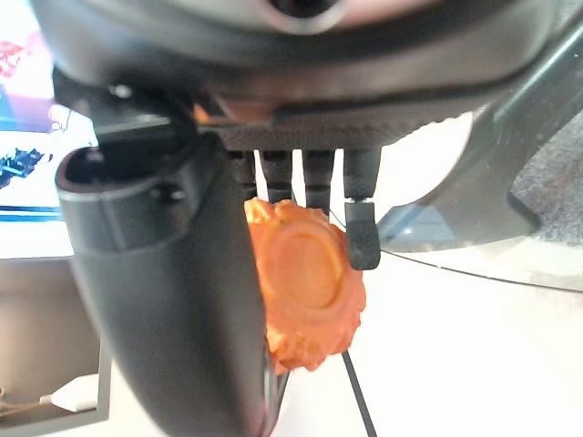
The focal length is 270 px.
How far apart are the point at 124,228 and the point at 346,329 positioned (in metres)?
0.091

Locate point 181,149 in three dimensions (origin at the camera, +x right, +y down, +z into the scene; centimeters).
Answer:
(-1.9, -1.3, 4.7)

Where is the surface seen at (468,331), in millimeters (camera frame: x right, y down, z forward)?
(375, 222, 581)

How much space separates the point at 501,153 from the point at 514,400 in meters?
0.516

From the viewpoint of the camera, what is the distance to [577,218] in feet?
1.358

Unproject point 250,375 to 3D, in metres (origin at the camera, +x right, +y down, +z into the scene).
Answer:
(-0.010, 0.037, 0.069)

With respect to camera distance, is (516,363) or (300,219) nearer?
(300,219)

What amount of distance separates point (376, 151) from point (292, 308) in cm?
7.1

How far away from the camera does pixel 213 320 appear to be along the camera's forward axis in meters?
0.054

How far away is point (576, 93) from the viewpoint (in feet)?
0.677

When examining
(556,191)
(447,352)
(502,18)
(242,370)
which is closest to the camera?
(502,18)

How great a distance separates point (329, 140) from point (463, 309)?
65.4 centimetres

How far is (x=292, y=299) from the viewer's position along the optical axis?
0.102 m

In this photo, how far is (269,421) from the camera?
0.083 metres

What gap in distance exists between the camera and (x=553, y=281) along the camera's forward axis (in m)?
0.454

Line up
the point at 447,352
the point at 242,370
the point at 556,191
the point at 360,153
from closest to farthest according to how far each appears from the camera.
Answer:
the point at 242,370, the point at 360,153, the point at 556,191, the point at 447,352

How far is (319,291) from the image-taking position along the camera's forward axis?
0.357ft

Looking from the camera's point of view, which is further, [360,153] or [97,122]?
[360,153]

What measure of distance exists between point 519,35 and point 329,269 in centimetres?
8.9

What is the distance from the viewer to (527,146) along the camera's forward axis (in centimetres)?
24.3

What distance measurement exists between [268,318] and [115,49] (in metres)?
0.081

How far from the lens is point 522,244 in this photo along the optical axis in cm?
48.6

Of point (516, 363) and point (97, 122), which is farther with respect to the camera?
point (516, 363)
